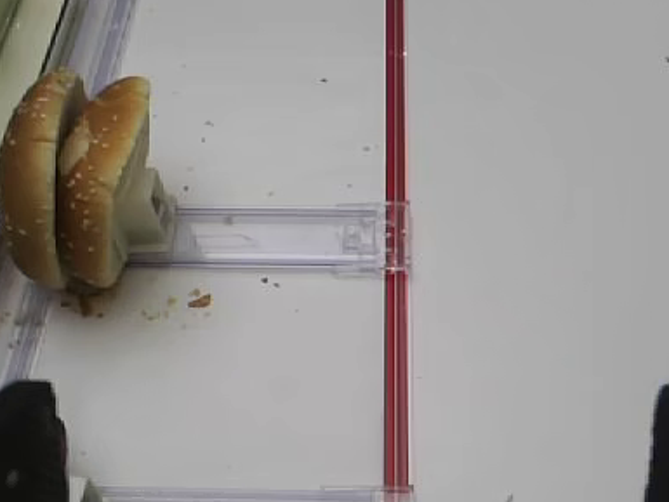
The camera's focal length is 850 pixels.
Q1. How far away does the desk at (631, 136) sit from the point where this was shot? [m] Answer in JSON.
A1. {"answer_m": 0.442}

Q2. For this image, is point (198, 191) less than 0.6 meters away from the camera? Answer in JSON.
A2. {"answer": true}

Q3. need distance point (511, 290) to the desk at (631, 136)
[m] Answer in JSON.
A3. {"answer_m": 0.120}

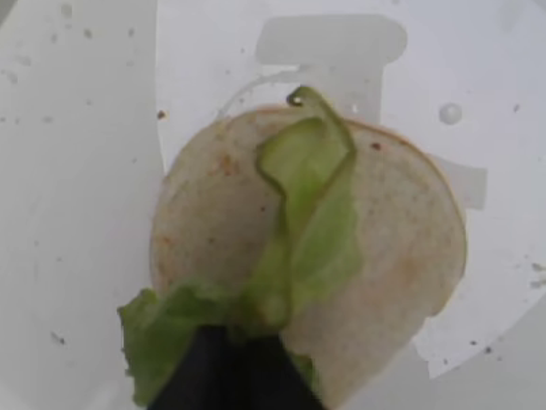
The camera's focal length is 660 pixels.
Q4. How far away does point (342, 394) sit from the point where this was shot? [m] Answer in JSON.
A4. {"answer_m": 0.204}

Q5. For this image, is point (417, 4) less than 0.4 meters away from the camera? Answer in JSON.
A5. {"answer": true}

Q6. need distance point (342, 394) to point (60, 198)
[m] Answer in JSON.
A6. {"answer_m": 0.105}

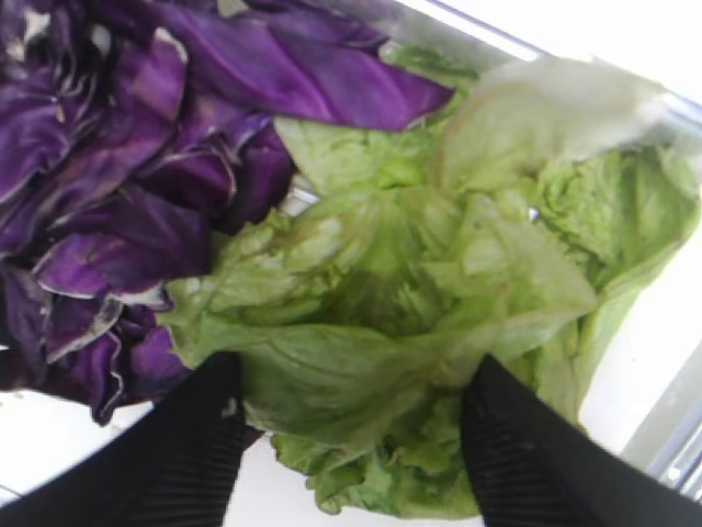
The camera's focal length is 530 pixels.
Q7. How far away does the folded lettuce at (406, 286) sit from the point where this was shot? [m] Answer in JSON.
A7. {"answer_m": 0.131}

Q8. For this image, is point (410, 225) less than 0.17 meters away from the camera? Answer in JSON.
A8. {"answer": true}

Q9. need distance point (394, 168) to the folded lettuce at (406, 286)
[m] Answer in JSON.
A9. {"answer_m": 0.029}

